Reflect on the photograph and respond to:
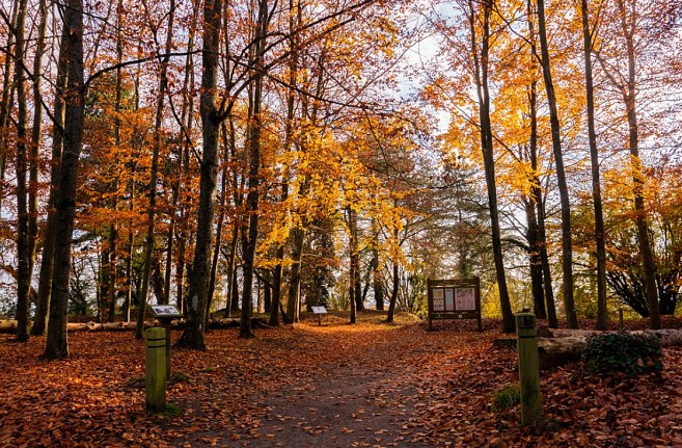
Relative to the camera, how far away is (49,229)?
12.2 m

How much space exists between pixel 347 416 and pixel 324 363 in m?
4.38

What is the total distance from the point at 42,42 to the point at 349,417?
13.1m

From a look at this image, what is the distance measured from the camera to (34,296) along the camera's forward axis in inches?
681

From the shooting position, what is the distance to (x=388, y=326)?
22876 millimetres

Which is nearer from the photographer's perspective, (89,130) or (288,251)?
(89,130)

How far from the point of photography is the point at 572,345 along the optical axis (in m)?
6.54

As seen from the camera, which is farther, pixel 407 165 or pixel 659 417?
pixel 407 165

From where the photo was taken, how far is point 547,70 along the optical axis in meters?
11.6

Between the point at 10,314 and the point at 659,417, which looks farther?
the point at 10,314

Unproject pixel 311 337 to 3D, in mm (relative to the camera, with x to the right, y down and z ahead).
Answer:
(-986, 3855, 15858)

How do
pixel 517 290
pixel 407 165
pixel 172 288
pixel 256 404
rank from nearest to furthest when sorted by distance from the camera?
pixel 256 404
pixel 407 165
pixel 172 288
pixel 517 290

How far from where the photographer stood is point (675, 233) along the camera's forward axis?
54.3ft

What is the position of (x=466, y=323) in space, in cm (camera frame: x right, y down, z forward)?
(495, 391, 1820)

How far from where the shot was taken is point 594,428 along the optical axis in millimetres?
4354

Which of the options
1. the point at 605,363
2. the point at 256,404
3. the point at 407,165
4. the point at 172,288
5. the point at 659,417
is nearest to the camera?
the point at 659,417

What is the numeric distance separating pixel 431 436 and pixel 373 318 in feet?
69.7

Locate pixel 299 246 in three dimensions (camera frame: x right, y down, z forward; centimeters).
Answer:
(-167, 91, 1864)

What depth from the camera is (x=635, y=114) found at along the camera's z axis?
45.3 ft

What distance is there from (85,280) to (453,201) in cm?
2123

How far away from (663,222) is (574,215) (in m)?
3.20

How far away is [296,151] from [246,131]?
286 cm

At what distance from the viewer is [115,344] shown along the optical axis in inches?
465
